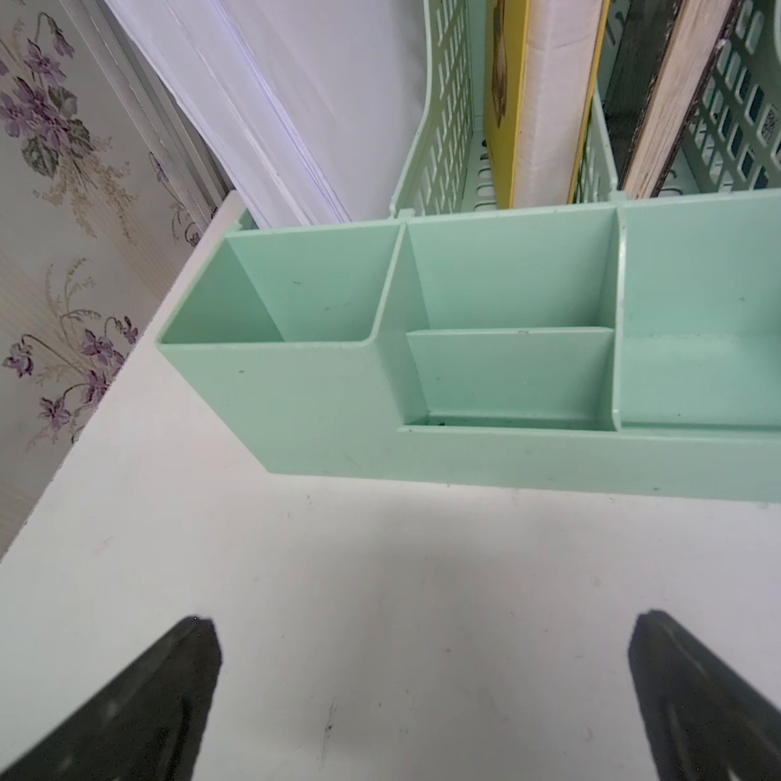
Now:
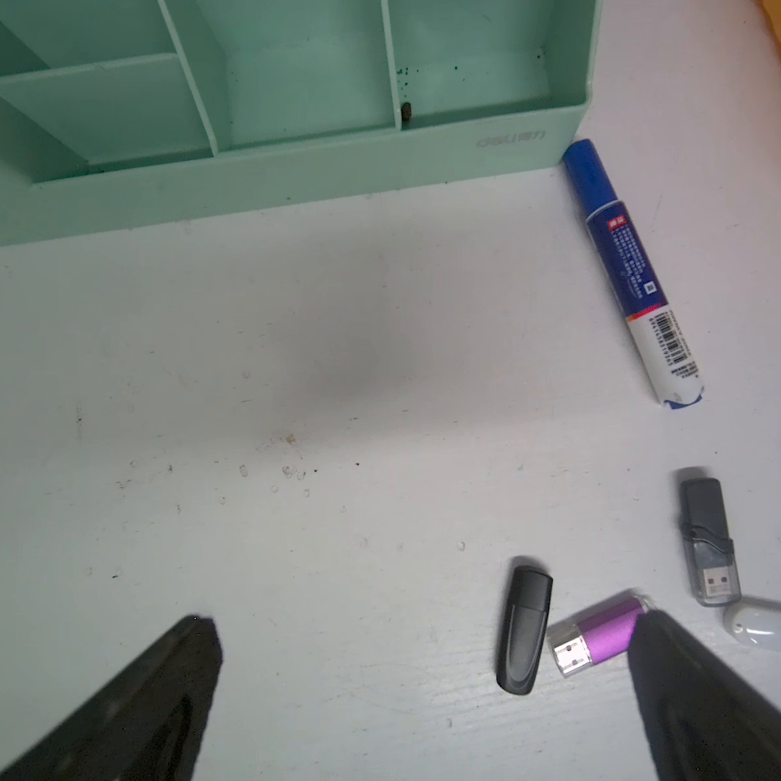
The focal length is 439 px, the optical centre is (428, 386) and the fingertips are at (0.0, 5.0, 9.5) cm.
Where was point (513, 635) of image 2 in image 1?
out of view
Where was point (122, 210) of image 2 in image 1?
[461, 466]
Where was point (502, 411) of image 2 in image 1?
out of view
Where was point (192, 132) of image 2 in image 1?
[564, 402]
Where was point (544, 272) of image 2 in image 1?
out of view
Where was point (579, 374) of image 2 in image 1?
out of view
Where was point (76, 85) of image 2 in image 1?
[485, 344]
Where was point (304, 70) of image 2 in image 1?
[697, 362]
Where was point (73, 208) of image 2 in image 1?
[417, 455]
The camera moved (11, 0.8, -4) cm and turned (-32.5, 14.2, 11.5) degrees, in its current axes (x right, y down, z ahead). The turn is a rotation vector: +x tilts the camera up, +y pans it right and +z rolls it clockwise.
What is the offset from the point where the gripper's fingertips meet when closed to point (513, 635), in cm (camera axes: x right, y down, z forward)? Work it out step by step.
In image 1: out of view, so can't triangulate
Depth by eye ≈ 20.2 cm
Right of the camera ≈ 3.9 cm
Down from the camera ≈ 10.8 cm
From the fingertips = (right, down, depth) − fingertips = (3.9, 10.8, 20.2) − (0.0, 5.0, 9.5) = (3.9, 5.8, 10.7) cm
Between the fingers? no
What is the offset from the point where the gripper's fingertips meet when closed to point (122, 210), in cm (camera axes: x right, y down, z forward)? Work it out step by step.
In image 1: (461, 466)
Lens distortion: small
Without the rotation = (461, 466) rotated by (32.5, -14.2, -11.5) degrees = (337, 210)
Disparity in x = 337 − 122 = 215 px
Pixels from centre = 337 − 428 = -91 px
Depth = (focal length × move right − pixels from centre × move ahead) / disparity = (439 × 11 − (-91) × (-4)) / 215 = (4829 − 364) / 215 = 4465 / 215 = 20.8 cm
Right of the camera ≈ -14.5 cm
Down from the camera ≈ -7.8 cm
From the fingertips = (right, down, depth) − fingertips = (-14.5, -7.8, 20.8) − (0.0, 5.0, 9.5) = (-14.5, -12.8, 11.3) cm
Between the fingers? no
